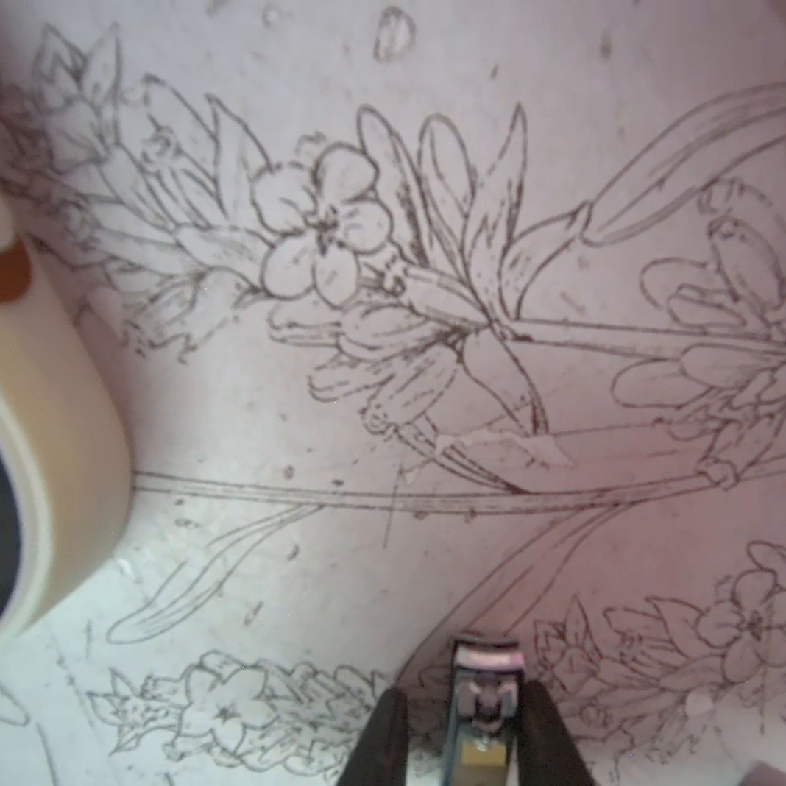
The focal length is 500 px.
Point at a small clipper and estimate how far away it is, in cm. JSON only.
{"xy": [487, 664], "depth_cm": 9.0}
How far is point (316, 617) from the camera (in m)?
0.09
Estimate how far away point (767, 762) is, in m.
0.10
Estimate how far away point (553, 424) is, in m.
0.08
